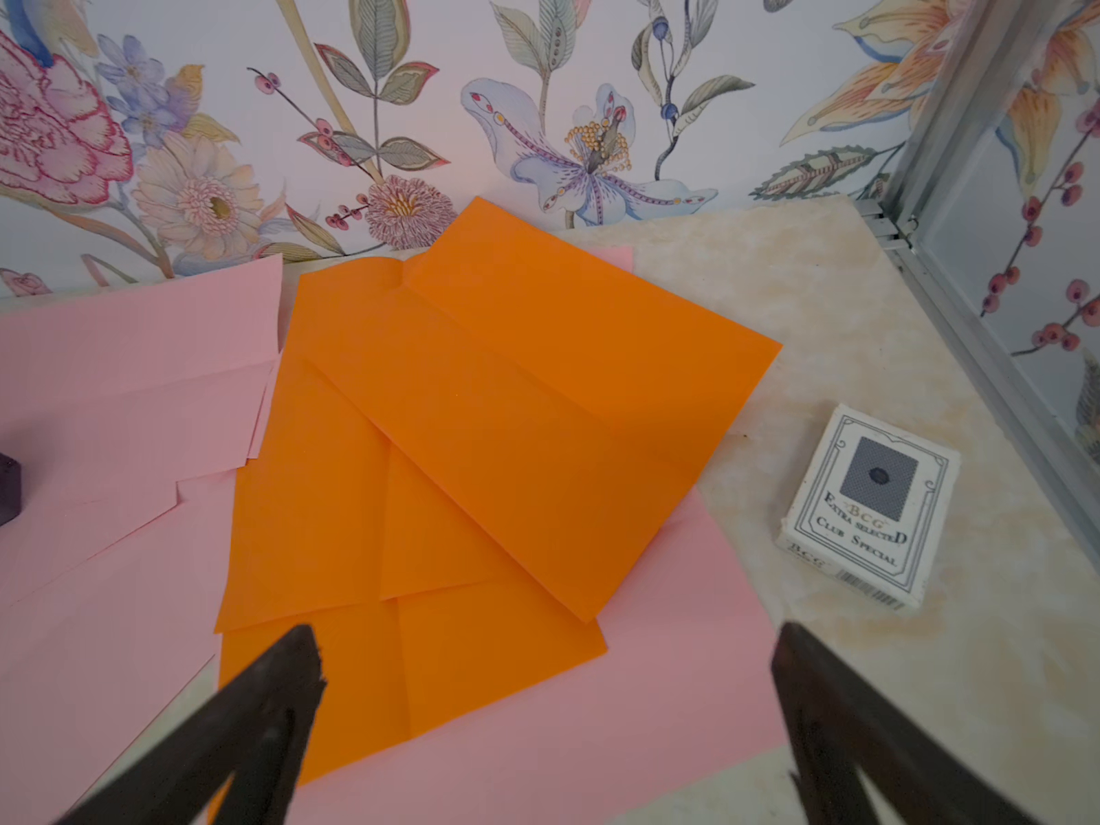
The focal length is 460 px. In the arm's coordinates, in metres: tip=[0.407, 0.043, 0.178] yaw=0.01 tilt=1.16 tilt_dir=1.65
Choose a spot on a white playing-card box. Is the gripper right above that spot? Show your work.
White playing-card box: at (870, 500)
Where the gripper would land: (592, 741)
Gap right in the picture: about 0.157 m
Gap up in the picture: about 0.099 m
Picture right, in the arm's axes = (cos(yaw), sin(yaw)) = (cos(0.01), sin(0.01)) = (1.000, 0.010)
Picture up, in the arm's axes = (-sin(yaw), cos(yaw)) = (-0.010, 1.000)
Move = gap right * picture right + gap up * picture up = 0.157 * (1.000, 0.010) + 0.099 * (-0.010, 1.000) = (0.156, 0.101) m
Goal = tip + move = (0.407, 0.043) + (0.156, 0.101) = (0.563, 0.144) m
Distance to move = sqrt(0.156^2 + 0.101^2) = 0.186 m
Lined up (within 0.02 m)? 0.186 >= 0.02, so no
